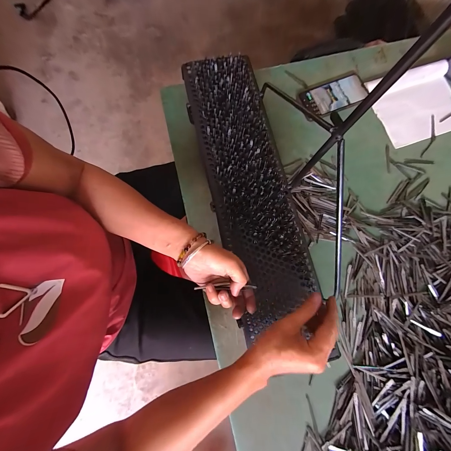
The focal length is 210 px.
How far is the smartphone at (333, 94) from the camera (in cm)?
50.1
